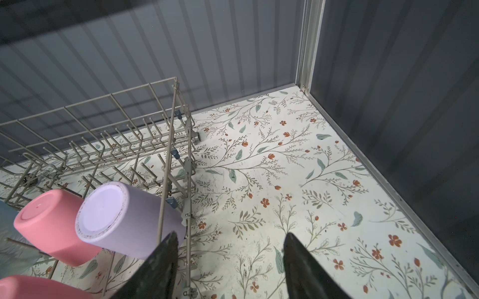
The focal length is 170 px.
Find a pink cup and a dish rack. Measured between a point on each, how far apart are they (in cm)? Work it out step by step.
Pink cup: pixel (44, 222), depth ≈ 22.2 cm
Dish rack: pixel (63, 166), depth ≈ 44.2 cm
Offset in the image plane ≈ 19.6 cm
Depth offset = 44.2 - 22.2 = 22.0 cm
Straight-line distance = √(offset in the image plane² + depth offset²) = √(19.6² + 22.0²) = 29.5 cm
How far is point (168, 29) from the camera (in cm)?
41.1
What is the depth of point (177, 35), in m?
0.424
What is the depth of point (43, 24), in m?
0.363
